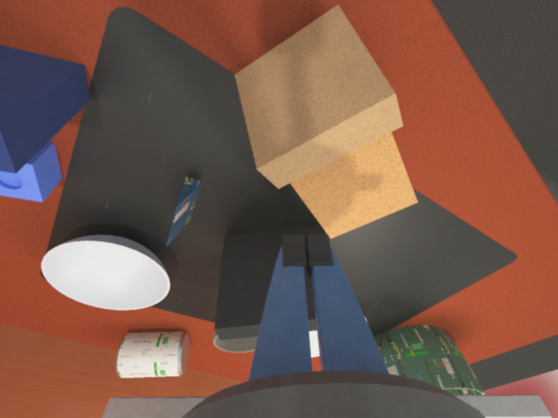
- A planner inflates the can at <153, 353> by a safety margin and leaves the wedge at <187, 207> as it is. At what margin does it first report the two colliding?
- 28cm.
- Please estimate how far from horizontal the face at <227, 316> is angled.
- 90 degrees.
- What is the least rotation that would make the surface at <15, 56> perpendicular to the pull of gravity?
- 90 degrees.
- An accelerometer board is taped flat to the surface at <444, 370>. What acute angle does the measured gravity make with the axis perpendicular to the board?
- 88 degrees.
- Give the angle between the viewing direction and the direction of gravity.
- 42 degrees.
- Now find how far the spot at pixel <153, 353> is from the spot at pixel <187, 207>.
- 33cm.
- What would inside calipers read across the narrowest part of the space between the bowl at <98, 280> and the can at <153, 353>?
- 13cm.
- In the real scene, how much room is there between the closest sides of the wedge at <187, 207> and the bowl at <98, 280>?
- 4cm.
